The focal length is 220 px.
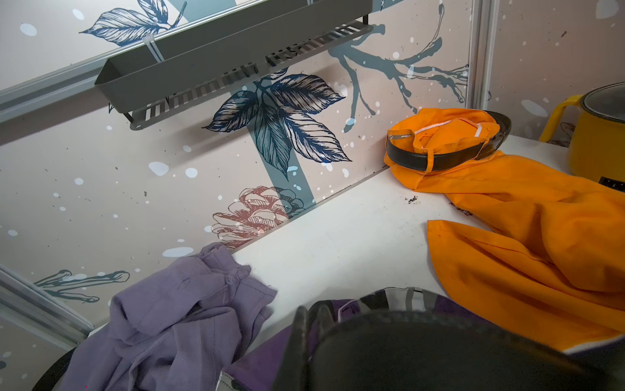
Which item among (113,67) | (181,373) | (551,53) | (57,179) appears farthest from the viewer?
(551,53)

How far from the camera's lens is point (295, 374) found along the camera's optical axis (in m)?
0.06

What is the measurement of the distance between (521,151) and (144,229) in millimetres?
889

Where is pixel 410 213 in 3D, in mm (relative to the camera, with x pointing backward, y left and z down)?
(-474, -214, 46)

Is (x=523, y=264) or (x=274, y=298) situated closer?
(x=523, y=264)

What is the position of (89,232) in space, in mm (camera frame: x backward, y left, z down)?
(-462, 467, 82)

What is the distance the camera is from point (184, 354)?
0.920 feet

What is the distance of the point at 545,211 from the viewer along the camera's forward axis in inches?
12.03

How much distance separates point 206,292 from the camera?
372 mm

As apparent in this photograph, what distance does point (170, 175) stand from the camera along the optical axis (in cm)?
48.0

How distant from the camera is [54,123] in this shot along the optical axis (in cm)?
37.8

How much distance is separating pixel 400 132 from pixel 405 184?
0.12m

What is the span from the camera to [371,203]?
536 millimetres

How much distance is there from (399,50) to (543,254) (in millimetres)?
493

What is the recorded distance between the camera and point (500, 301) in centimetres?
29.9

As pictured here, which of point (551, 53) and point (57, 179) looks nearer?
point (57, 179)

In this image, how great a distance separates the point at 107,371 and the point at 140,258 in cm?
22.6
